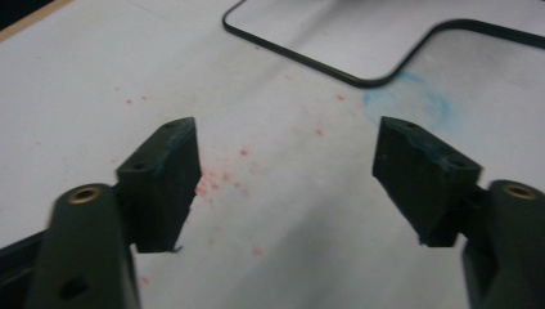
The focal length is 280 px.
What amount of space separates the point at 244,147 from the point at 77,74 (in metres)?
0.188

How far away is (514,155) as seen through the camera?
0.434ft

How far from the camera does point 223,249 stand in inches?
5.29

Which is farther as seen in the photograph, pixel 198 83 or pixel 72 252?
pixel 198 83

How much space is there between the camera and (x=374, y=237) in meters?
0.124

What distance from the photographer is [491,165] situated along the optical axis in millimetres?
132

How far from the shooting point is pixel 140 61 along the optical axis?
0.237m

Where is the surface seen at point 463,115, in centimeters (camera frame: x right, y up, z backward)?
(10.4, 2.1, -14.9)

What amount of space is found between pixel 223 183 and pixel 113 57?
0.181 meters

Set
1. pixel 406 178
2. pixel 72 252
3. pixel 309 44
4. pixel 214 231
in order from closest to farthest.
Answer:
1. pixel 72 252
2. pixel 406 178
3. pixel 214 231
4. pixel 309 44

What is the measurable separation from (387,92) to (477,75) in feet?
0.169

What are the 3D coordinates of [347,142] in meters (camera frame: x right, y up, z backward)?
(0.042, 0.006, -0.154)

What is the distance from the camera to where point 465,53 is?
17.2 centimetres

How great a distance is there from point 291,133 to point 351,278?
83mm

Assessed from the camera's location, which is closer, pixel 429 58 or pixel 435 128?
pixel 435 128

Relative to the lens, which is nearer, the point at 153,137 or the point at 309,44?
the point at 153,137

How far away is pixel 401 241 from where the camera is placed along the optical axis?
0.121m

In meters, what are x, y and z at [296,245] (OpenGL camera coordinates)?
(0.012, -0.042, -0.129)

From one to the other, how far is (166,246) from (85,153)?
14.7cm

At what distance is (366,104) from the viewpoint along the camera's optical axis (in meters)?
0.165

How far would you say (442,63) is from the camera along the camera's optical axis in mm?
171

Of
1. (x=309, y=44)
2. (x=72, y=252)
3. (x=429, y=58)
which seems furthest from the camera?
(x=309, y=44)
